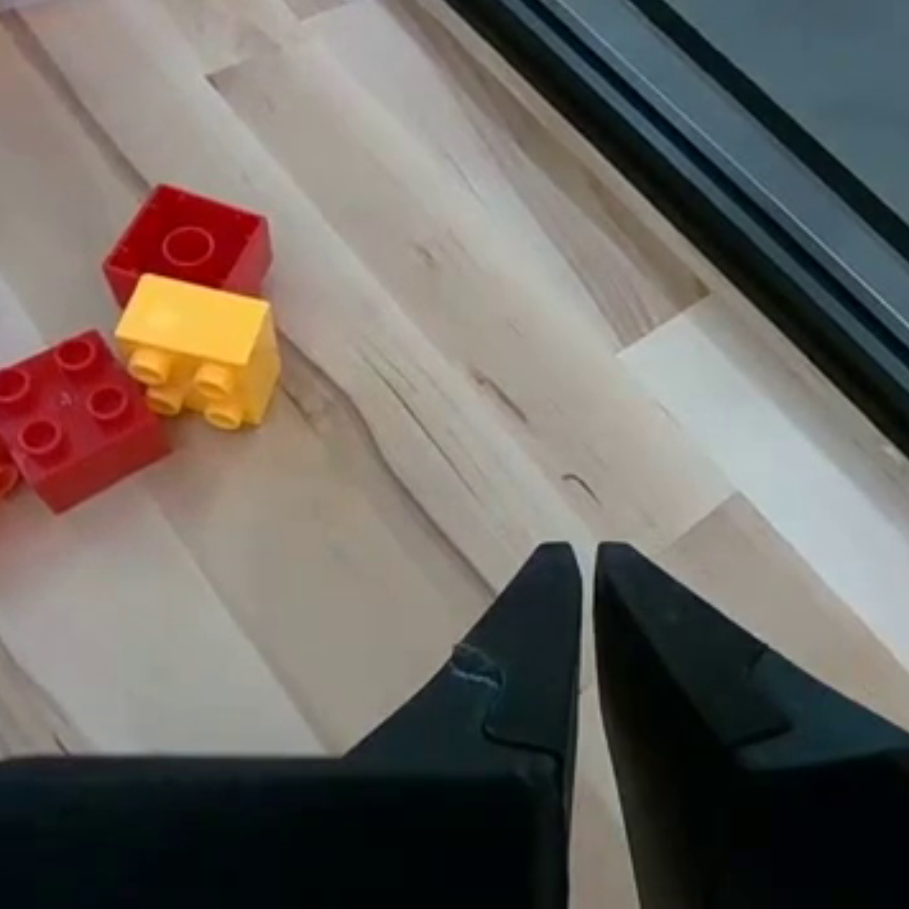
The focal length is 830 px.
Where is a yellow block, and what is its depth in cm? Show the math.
Pixel: (195, 330)
Edge pixels: (115, 334), (277, 372)
Apparent size = √((277 − 115)² + (372 − 334)²) = 166 px
Physical size ≈ 4.0 cm
Distance = focal length × physical size ÷ apparent size = 830 × 4.0 ÷ 166 = 20.0 cm
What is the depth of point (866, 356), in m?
0.249
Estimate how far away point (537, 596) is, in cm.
8.8
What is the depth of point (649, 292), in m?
0.267
